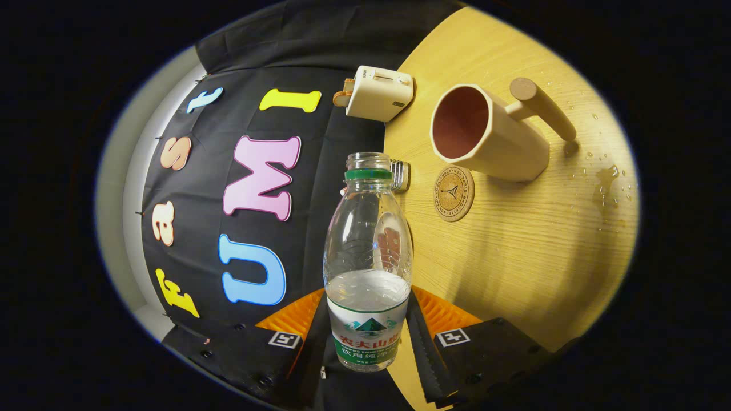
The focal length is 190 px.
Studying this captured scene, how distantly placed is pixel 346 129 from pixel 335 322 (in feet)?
2.519

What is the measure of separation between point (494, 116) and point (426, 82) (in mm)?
420

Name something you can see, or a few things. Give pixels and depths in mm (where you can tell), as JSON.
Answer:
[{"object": "clear plastic bottle", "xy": [368, 251]}, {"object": "small puddle", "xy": [605, 182]}, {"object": "round cork coaster", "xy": [454, 193], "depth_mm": 279}, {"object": "small ribbed metal cap", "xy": [401, 174], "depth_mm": 423}, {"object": "beige cup", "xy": [485, 131]}, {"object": "wooden table", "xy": [514, 257], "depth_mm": 167}]

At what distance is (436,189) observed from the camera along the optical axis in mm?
329

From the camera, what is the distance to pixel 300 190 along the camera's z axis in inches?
25.19

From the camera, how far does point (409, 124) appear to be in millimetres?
441

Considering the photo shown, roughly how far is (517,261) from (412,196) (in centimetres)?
28.1

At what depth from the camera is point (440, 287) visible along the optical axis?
11.24 inches

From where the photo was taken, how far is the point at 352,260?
0.102m

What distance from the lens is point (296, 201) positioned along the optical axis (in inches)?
24.93

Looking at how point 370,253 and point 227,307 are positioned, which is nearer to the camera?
point 370,253

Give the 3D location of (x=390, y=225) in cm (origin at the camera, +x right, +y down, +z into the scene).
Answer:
(1.1, 0.8, 10.6)

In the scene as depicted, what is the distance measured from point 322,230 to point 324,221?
0.038 meters

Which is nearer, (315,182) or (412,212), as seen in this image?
(412,212)

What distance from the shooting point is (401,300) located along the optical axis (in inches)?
4.11

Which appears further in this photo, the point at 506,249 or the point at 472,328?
the point at 506,249

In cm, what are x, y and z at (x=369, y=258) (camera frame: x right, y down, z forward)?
(-0.1, 2.9, 10.1)

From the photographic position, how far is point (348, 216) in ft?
0.349
